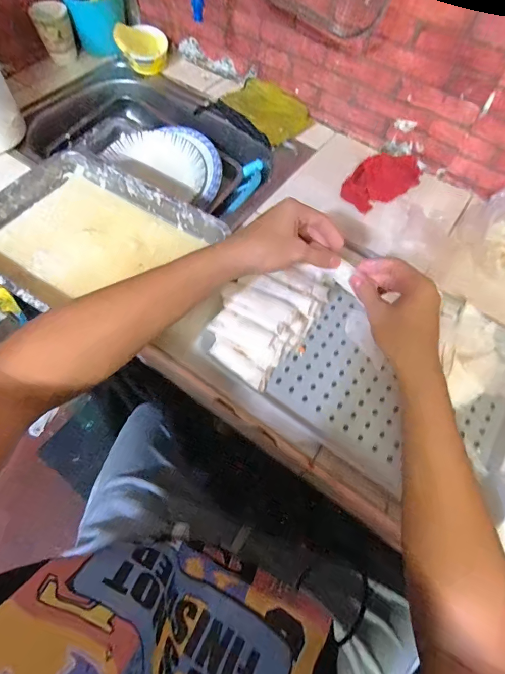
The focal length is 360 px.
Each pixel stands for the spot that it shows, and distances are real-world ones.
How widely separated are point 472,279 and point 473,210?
18.1 cm

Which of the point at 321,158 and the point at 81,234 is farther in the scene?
the point at 321,158

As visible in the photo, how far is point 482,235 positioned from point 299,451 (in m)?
0.48

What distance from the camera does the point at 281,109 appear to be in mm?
751

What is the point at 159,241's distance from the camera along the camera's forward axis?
0.58 meters

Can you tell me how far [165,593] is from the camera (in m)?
0.34

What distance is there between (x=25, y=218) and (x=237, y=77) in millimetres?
550

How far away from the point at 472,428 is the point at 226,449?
1.276 feet

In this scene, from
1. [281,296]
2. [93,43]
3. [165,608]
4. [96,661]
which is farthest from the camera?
[93,43]

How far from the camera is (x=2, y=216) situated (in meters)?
0.58

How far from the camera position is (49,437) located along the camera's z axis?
4.104 ft

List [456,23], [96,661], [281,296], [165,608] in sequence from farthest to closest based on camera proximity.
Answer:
[456,23] > [281,296] > [165,608] > [96,661]

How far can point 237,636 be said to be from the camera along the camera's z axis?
367 mm

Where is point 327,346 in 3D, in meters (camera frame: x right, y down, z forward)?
(0.108, 0.013, 0.522)

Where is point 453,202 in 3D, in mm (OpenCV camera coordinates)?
(381, -255, 682)

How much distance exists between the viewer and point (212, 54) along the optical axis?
2.693 feet

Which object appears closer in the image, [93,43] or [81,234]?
[81,234]

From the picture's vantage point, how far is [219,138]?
791 mm

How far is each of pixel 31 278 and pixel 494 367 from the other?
0.68 meters

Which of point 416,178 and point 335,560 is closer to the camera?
point 335,560

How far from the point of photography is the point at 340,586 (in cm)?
52.3

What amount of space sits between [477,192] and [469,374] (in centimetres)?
38.0

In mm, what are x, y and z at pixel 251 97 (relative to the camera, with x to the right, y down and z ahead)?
(-1, -502, 755)
